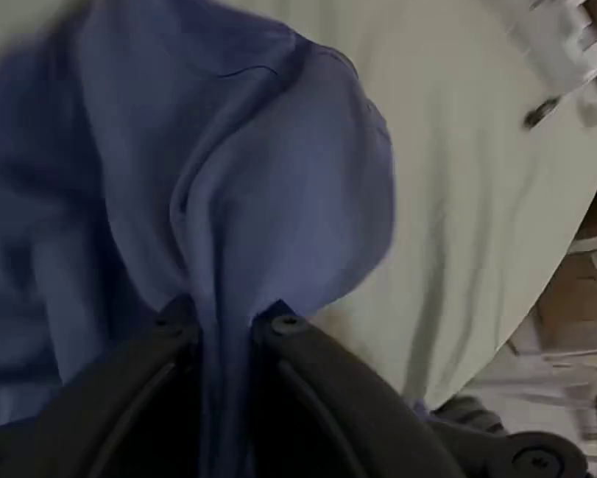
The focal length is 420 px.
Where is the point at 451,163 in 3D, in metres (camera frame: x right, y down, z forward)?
(0.131, -0.058, 0.341)

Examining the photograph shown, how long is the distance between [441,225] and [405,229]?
0.133 feet

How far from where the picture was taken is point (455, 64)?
1.220 feet

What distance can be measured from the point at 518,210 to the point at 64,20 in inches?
16.46

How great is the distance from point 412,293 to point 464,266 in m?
0.064

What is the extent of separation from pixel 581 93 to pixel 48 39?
0.707 meters

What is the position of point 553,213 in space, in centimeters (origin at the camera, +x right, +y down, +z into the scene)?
(28.8, -1.1, 42.7)

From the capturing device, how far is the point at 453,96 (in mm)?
359

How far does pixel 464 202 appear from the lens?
34.3 cm

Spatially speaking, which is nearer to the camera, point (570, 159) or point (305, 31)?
point (305, 31)

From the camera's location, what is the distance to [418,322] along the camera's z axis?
301 mm

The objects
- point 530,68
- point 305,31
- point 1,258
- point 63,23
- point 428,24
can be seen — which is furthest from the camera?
point 530,68

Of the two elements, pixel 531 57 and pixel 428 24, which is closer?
pixel 428 24

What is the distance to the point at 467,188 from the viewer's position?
0.348 metres

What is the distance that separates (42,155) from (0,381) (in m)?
0.116

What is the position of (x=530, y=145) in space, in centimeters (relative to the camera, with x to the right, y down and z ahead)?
(26.2, -8.7, 42.1)

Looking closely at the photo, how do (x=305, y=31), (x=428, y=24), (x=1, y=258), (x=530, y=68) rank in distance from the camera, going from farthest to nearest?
(x=530, y=68) > (x=428, y=24) > (x=305, y=31) > (x=1, y=258)

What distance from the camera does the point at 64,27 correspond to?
0.192 meters

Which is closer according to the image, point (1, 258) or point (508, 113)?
point (1, 258)

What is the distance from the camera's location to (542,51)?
49.3cm

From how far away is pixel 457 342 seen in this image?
12.60 inches

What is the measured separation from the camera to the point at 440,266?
31.8 cm

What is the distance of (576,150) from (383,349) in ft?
1.390
